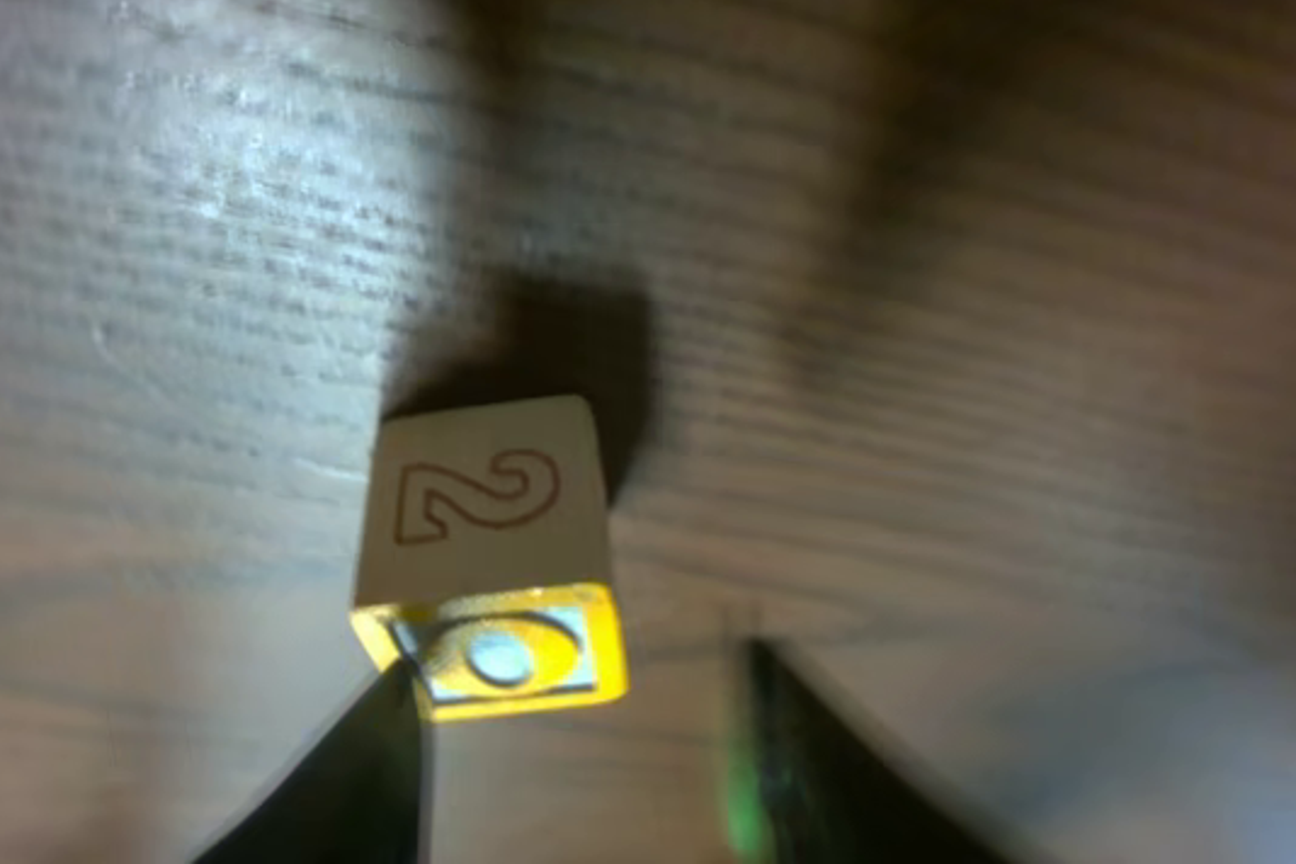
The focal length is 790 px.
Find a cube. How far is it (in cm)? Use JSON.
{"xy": [484, 600], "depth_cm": 8.6}
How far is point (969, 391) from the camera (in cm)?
11.3
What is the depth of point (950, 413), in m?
0.12
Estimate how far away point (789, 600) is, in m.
0.15
